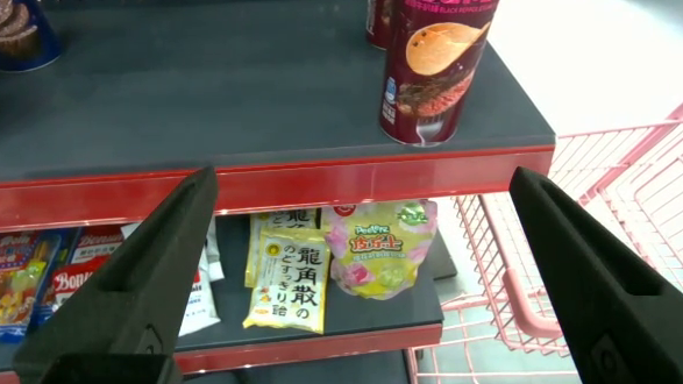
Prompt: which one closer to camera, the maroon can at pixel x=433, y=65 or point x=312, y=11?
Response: the maroon can at pixel x=433, y=65

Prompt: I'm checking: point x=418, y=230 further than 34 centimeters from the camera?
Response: yes

